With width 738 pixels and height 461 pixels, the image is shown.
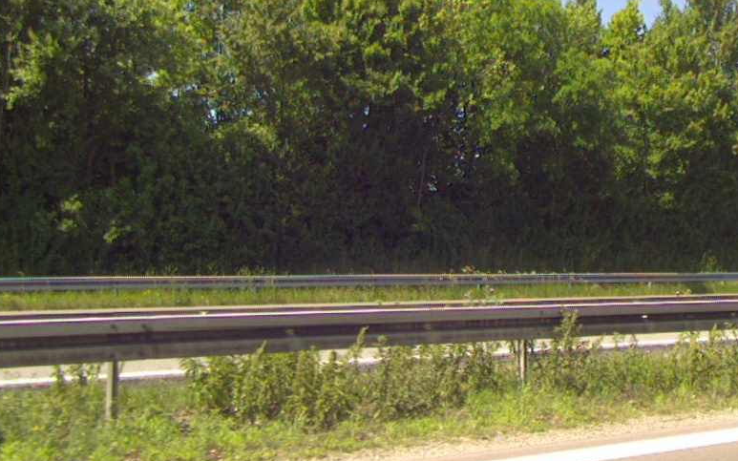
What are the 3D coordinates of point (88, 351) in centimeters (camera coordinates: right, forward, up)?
(-201, 668, -83)

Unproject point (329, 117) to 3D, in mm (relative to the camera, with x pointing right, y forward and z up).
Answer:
(-1389, 32716, 3767)

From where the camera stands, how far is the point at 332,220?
3380 cm

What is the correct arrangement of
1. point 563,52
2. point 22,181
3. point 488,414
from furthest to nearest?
point 563,52
point 22,181
point 488,414

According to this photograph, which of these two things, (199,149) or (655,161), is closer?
(199,149)

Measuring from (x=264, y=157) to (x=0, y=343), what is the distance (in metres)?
25.0

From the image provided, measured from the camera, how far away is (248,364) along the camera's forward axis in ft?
24.1

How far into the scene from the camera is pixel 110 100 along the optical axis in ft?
95.1

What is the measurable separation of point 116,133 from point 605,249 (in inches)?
843

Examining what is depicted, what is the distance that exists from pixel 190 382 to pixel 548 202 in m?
32.1

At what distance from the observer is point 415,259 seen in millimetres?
34485

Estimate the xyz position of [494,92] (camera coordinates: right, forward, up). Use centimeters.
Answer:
(446, 3378, 478)

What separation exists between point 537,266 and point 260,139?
10262 mm

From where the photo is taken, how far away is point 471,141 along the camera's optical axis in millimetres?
37781

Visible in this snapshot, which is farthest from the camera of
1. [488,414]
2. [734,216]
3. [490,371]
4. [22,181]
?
[734,216]

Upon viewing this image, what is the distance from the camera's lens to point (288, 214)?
31.4 meters

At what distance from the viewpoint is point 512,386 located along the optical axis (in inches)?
315

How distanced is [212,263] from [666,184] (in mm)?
21943

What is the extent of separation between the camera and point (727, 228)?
146ft

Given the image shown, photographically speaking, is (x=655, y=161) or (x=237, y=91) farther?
(x=655, y=161)

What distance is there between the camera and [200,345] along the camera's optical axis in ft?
23.1

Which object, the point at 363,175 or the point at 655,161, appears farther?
the point at 655,161

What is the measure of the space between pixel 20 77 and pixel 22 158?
281 cm
